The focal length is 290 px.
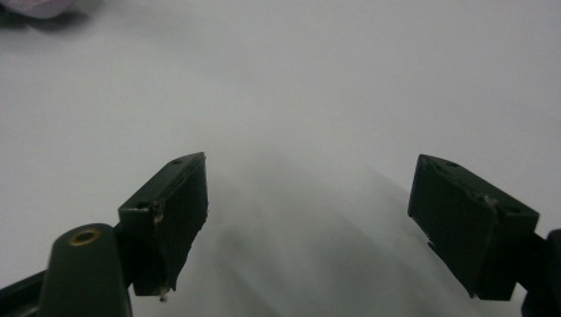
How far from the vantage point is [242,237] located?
12.0 centimetres

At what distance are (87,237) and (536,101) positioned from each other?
9.97 inches

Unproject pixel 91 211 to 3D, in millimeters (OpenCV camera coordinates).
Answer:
(-80, 23, 121)

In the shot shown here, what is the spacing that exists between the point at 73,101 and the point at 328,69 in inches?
5.97

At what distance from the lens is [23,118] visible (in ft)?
0.480

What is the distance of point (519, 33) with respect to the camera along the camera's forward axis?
23.8 centimetres

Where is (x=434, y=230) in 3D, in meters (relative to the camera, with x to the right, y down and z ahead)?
(0.047, 0.022, 0.087)

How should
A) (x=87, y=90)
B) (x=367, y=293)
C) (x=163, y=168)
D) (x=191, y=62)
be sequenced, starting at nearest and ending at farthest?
(x=163, y=168) < (x=367, y=293) < (x=87, y=90) < (x=191, y=62)

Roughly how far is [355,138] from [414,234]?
0.057 meters

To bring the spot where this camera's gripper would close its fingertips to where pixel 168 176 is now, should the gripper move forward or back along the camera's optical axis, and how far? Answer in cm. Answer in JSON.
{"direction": "back", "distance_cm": 3.4}

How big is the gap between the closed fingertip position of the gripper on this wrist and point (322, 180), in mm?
30

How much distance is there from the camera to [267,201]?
13.1 centimetres

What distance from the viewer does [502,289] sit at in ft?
0.232

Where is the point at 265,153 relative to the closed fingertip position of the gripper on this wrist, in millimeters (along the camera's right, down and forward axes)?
(-16, -9, 34)

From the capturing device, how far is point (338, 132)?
15.8 cm

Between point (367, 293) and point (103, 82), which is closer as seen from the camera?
point (367, 293)

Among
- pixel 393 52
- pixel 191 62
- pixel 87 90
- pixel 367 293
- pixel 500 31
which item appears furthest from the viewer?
pixel 500 31

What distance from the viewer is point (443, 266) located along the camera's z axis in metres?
0.120

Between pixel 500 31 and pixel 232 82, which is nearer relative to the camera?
pixel 232 82

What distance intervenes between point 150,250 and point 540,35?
32.8cm

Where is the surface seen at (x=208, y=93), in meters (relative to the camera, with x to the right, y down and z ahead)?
(-0.042, -0.038, 0.168)

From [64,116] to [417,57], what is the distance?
0.739 feet

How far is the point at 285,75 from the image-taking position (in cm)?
18.2

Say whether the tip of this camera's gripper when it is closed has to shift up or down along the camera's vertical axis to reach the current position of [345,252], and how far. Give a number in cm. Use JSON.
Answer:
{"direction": "down", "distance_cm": 3.3}

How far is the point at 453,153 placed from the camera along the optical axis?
6.17 inches

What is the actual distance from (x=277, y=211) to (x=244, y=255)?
24 millimetres

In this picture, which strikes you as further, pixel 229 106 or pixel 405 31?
pixel 405 31
